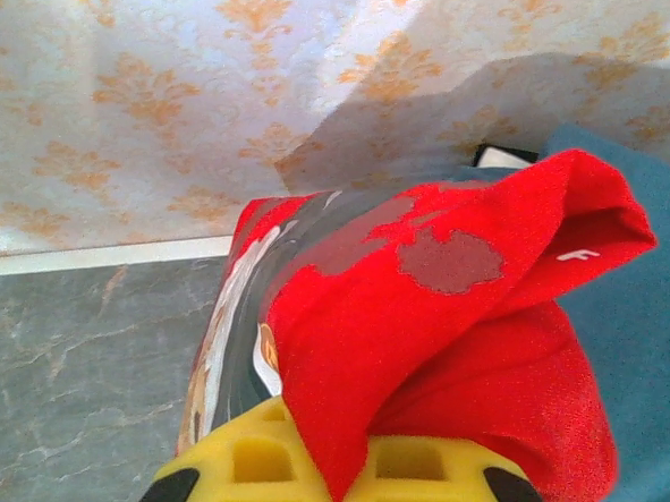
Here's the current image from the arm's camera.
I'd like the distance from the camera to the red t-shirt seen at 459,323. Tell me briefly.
The estimated depth of the red t-shirt seen at 459,323 from the camera is 0.073 m.
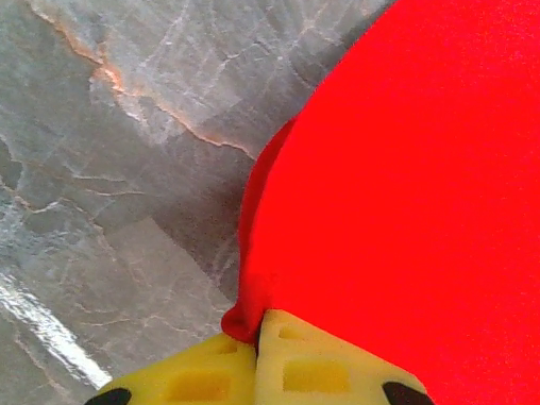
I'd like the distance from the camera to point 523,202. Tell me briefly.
The estimated depth of point 523,202 from the camera is 0.193 m.
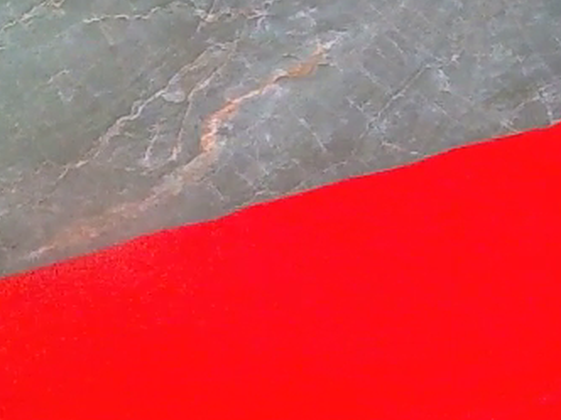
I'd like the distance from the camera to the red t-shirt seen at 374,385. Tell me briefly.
The estimated depth of the red t-shirt seen at 374,385 from the camera is 0.283 m.
